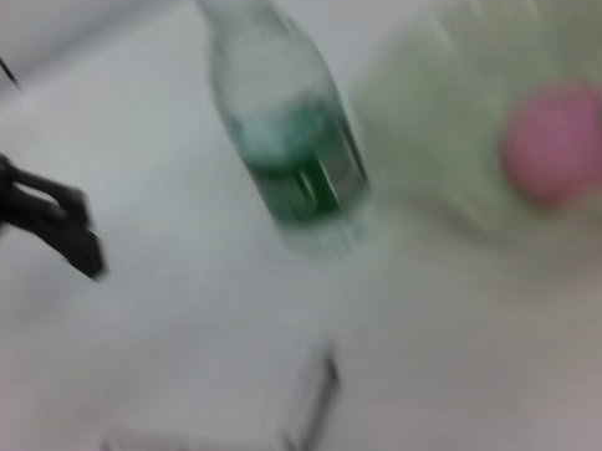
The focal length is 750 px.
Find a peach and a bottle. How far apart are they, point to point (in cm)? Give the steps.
Peach: at (572, 142), depth ≈ 34.4 cm
Bottle: at (287, 111), depth ≈ 35.2 cm
Offset across the image ≈ 13.0 cm
Depth offset = 35.2 − 34.4 = 0.8 cm
Straight-line distance = √(offset across the image² + depth offset²) = √(13.0² + 0.8²) = 13.0 cm
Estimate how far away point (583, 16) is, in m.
0.446
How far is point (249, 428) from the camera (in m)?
0.350
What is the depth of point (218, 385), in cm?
37.5
